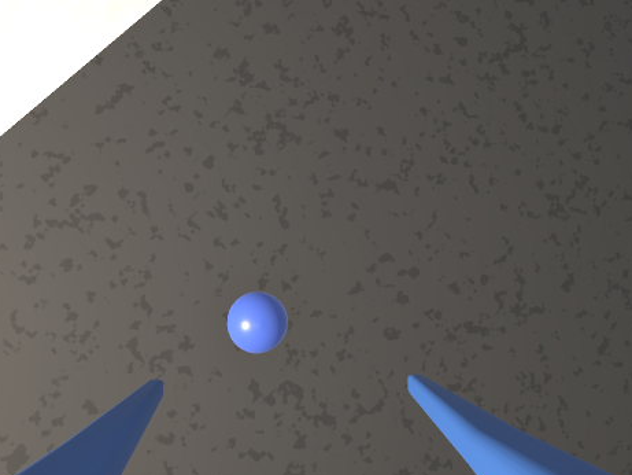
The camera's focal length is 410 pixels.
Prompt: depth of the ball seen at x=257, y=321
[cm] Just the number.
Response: 26.6

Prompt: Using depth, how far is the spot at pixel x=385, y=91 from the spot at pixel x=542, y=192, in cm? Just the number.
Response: 16.2

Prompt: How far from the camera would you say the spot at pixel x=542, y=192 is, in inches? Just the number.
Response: 14.8

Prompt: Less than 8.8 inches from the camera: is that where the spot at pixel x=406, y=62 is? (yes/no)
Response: No.

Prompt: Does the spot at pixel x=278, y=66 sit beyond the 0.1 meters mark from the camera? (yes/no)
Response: Yes.

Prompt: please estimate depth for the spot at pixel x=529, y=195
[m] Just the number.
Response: 0.373

